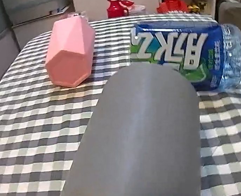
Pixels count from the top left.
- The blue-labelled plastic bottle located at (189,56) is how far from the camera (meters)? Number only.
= 0.192
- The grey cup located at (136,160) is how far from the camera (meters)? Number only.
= 0.086
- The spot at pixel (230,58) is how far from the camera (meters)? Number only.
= 0.182
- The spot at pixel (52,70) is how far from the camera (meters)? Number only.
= 0.237
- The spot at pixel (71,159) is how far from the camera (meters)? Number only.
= 0.171
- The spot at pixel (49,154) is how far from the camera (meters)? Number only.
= 0.179
